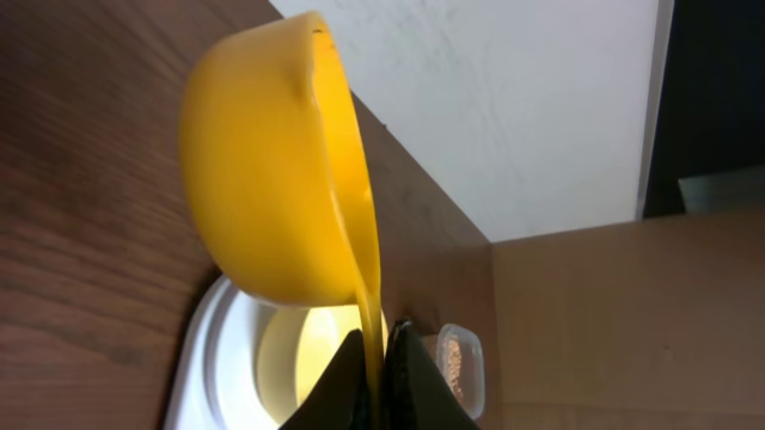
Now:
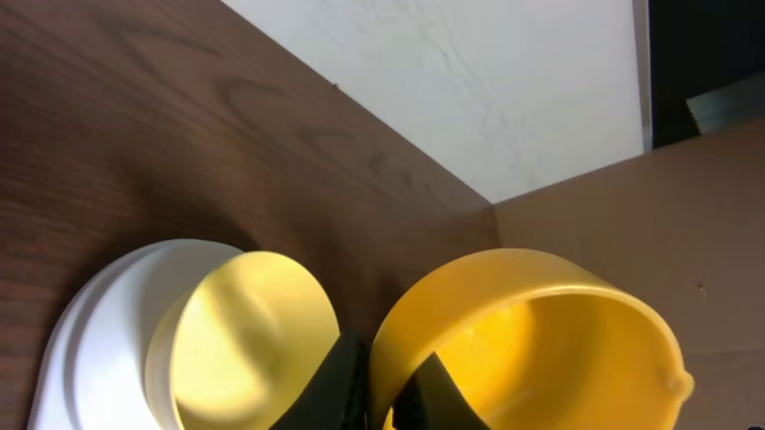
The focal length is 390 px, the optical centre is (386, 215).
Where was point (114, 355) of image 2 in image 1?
[239, 347]
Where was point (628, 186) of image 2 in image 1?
[616, 247]
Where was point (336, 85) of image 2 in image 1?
[385, 126]
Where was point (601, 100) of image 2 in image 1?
[607, 171]
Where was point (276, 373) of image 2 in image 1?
hidden
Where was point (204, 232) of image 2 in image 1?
hidden
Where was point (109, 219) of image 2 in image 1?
hidden
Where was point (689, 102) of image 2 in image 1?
[680, 181]
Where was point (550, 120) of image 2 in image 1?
[559, 180]
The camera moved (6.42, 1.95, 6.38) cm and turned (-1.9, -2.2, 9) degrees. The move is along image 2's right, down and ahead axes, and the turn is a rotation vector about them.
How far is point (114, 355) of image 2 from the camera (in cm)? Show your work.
Match in image 1: (239, 347)
Lens distortion: small
With the camera's turn undone = (239, 347) rotated by (1.9, 2.2, -9) degrees = (278, 351)
Shift in x = 278 - 114 = 164 px
Pixels from centre = 278 - 386 = -108 px
Depth = (focal length * move right - pixels from centre * move ahead) / shift = (390 * 6.42 - (-108) * 6.38) / 164 = (2503.8 - (-689.04)) / 164 = 3192.84 / 164 = 19.5 cm
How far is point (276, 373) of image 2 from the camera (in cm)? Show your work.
Match in image 1: hidden, so can't triangulate
Depth ~ 26.6 cm
